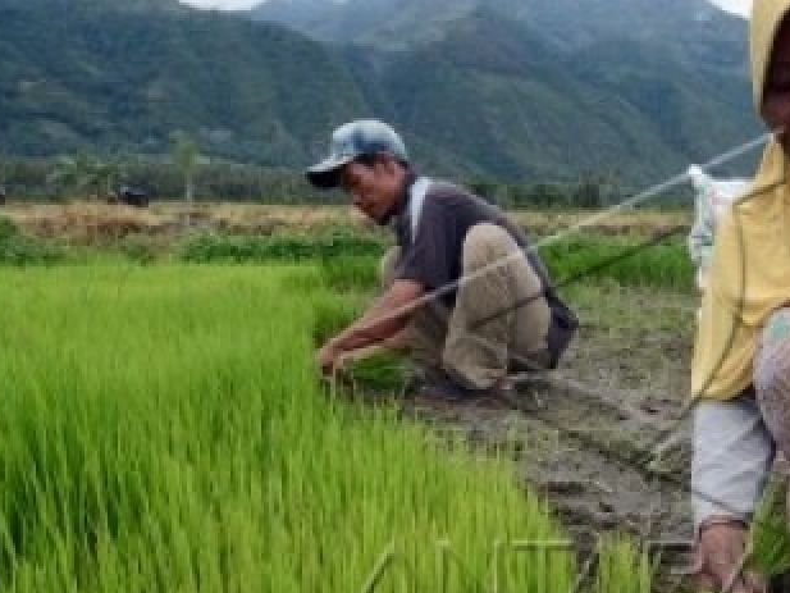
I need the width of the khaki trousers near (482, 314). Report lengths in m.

roughly 0.36 m

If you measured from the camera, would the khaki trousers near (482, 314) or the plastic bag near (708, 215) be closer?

the khaki trousers

